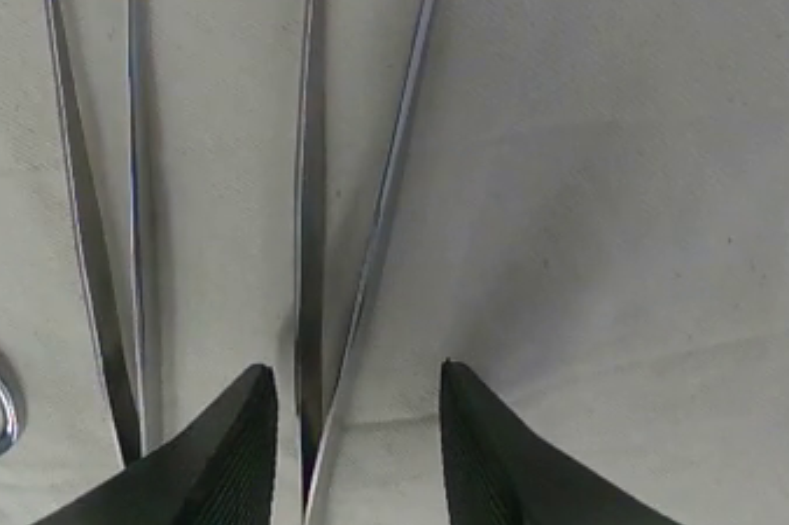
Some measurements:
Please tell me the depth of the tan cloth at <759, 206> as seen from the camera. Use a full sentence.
The scene depth at the tan cloth at <759, 206> is 12.9 cm.
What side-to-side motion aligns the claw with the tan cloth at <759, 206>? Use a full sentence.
Lining my fingers up with the tan cloth at <759, 206> takes a sideways move of 5.8 cm to the right.
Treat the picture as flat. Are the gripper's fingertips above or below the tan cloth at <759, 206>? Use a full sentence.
The gripper's fingertips appear below the tan cloth at <759, 206> in the picture.
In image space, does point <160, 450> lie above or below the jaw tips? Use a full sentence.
Point <160, 450> appears below the jaw tips in the photo.
